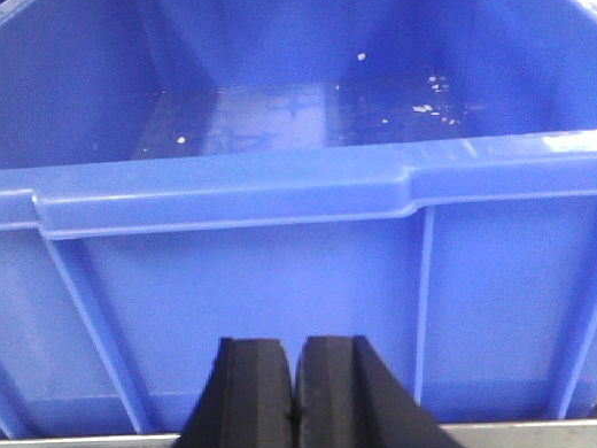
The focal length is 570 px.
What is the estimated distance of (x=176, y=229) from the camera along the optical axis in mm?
187

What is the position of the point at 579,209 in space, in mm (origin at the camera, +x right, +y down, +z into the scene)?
(99, -5, 202)

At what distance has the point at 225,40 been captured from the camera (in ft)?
2.040

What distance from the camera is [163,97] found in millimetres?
641

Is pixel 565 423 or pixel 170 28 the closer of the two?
pixel 565 423

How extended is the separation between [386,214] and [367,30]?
47.7cm

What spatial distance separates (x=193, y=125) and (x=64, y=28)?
17.3 cm

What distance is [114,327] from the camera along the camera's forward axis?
242 mm

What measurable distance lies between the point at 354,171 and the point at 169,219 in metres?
0.062

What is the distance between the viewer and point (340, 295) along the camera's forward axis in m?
0.229

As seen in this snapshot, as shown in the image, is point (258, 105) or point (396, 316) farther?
point (258, 105)

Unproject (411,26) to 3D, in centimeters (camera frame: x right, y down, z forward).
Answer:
(12.0, -20.9, 60.8)

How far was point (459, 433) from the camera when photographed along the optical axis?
27.3 cm

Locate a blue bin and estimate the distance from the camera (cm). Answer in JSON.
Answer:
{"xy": [271, 299], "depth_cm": 23.0}

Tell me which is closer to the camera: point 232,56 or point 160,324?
point 160,324

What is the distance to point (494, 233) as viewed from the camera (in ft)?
0.687

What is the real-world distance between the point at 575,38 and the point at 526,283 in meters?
0.139

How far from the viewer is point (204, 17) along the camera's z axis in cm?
61.0
